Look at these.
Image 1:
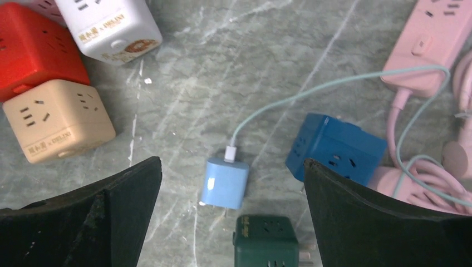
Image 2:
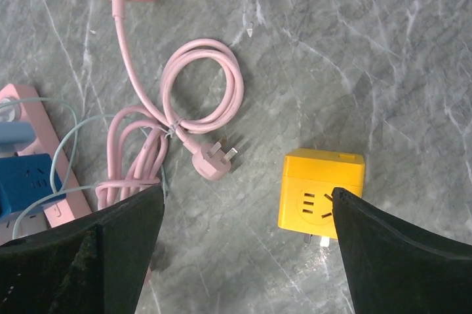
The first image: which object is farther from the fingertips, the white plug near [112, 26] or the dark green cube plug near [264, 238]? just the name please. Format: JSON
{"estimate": "white plug"}
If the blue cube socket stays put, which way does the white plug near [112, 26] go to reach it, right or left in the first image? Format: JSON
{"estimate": "right"}
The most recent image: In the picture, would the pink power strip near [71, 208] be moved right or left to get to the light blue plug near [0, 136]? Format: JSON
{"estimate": "left"}
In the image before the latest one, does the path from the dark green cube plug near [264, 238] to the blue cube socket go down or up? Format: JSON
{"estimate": "up"}
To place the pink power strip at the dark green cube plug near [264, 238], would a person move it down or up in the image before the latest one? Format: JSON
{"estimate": "down"}
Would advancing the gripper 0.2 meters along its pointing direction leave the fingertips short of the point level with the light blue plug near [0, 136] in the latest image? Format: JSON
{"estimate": false}
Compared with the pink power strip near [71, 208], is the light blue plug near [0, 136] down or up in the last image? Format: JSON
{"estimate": "up"}
